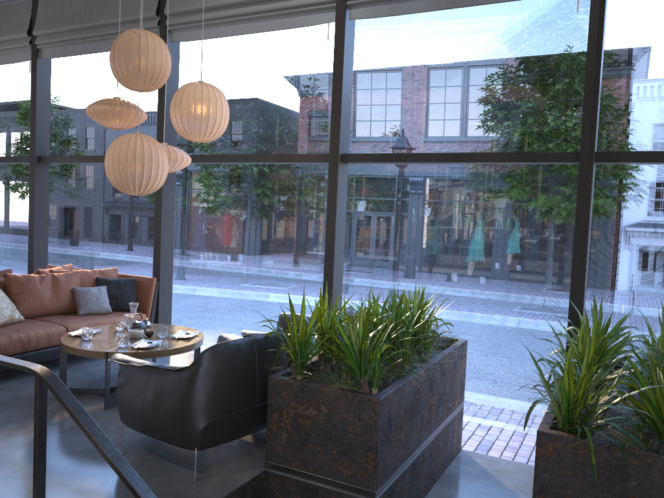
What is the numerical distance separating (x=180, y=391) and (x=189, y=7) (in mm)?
4151

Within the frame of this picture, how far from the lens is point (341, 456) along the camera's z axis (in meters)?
3.11

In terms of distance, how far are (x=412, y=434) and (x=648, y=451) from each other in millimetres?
1390

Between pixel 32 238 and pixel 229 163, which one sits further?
pixel 32 238

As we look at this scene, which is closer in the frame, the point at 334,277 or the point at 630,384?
the point at 630,384

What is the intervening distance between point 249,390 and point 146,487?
1.39 m

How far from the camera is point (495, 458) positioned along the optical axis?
14.8ft

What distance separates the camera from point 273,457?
10.9ft

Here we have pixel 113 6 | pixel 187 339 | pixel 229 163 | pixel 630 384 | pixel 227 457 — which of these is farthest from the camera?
pixel 113 6

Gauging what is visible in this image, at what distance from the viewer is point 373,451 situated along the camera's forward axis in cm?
302

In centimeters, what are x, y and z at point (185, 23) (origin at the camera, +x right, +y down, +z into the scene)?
(-149, -229, 584)

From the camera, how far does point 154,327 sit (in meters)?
5.04

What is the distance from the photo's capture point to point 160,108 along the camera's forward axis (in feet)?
19.8

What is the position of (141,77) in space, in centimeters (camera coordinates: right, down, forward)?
(-147, -132, 442)

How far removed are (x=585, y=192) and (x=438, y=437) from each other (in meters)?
2.06

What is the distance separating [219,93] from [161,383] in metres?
2.37

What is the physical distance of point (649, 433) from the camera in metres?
2.95

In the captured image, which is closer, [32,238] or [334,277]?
[334,277]

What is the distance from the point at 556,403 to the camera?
2779 mm

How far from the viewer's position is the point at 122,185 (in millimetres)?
4287

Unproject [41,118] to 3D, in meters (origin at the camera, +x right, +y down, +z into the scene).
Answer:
(-3.55, -1.60, 7.03)

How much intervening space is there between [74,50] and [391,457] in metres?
5.90

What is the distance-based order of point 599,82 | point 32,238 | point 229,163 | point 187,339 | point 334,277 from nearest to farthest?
point 599,82 → point 187,339 → point 334,277 → point 229,163 → point 32,238
